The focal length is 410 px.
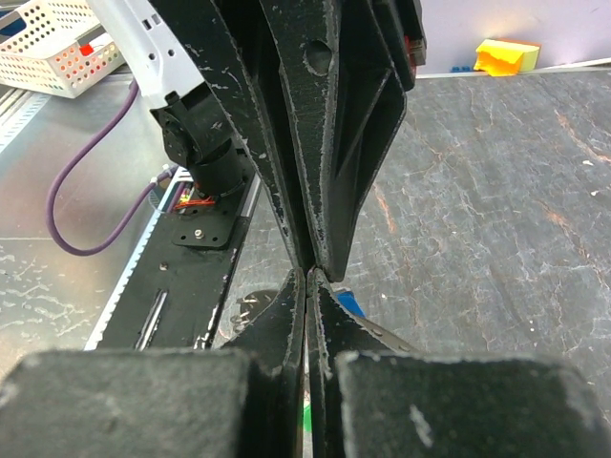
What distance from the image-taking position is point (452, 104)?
22.26 inches

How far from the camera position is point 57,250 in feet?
1.68

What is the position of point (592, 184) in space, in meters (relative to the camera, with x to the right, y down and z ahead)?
(0.312, -0.048, 0.441)

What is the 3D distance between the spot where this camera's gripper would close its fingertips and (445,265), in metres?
0.29

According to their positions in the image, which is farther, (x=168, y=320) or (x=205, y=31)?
(x=168, y=320)

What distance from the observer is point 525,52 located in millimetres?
592

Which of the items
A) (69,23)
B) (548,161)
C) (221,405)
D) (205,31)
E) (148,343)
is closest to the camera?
(221,405)

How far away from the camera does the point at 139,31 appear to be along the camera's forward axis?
0.36 metres

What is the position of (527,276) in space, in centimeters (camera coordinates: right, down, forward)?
(21.1, 4.5, 38.7)

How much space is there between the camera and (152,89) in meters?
0.39

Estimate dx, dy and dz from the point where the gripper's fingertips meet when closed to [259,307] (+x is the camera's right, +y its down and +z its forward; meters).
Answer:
(-0.047, 0.062, 0.267)

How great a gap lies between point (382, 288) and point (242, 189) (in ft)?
0.71

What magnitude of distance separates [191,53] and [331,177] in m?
0.06

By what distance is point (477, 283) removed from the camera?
39.1 cm

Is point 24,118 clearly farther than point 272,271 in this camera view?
Yes

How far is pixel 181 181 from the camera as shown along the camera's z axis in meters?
0.56

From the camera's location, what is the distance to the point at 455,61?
0.67m

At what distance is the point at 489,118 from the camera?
0.53 m

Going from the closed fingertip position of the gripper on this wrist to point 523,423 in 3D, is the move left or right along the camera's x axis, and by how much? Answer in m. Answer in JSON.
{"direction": "right", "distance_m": 0.016}

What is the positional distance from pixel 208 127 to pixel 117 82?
457mm

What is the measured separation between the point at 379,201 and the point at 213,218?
196mm

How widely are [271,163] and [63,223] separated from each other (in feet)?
1.67

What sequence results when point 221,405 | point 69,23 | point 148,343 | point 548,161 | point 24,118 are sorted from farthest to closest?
point 69,23 → point 24,118 → point 548,161 → point 148,343 → point 221,405

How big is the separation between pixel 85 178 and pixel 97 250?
0.19 m

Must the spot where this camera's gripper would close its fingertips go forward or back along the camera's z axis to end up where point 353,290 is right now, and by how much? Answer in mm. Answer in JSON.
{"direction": "forward", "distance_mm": 260}

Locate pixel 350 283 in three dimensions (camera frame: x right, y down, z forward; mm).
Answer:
(46, 55, 415)

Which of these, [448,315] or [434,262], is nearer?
[448,315]
